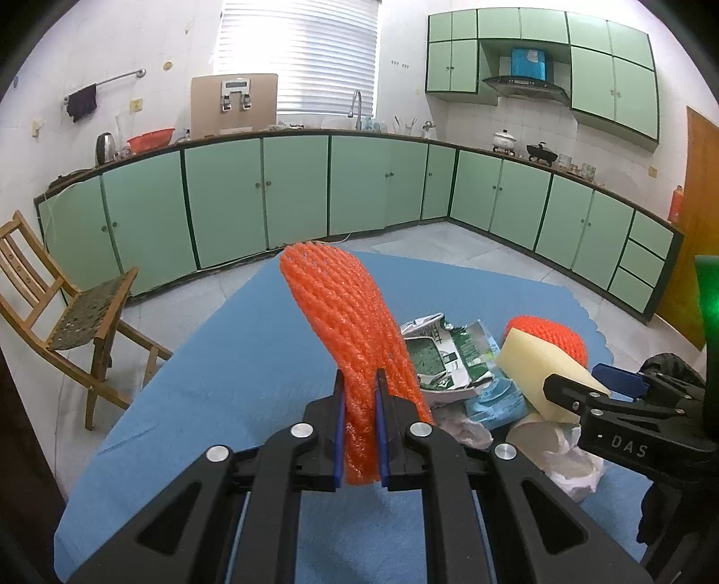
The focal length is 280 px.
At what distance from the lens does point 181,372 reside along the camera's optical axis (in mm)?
239

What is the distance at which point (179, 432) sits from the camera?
7.16 inches

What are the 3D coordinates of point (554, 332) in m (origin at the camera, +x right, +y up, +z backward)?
(0.221, -0.031, -0.255)

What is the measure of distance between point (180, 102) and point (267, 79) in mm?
590

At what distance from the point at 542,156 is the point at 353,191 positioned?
5.395 feet

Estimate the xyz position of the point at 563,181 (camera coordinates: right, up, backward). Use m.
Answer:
(1.523, 0.928, -1.489)

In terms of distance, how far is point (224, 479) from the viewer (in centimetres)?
5.3

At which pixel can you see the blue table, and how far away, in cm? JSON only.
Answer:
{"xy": [216, 360], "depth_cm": 25.9}

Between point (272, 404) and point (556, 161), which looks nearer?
point (272, 404)

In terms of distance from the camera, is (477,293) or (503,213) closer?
(477,293)

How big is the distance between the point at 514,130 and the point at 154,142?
9.521ft

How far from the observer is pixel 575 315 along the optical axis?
0.35 m

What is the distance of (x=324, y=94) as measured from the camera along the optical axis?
168.9 centimetres

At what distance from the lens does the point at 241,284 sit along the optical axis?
135.4cm

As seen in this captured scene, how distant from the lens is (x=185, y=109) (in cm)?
115.3

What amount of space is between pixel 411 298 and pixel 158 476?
1.185 feet

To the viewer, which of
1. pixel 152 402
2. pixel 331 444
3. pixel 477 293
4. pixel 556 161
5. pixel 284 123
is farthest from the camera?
pixel 556 161

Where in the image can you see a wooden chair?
(68,315)

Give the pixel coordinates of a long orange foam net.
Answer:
(342,315)

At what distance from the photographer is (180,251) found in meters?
1.23
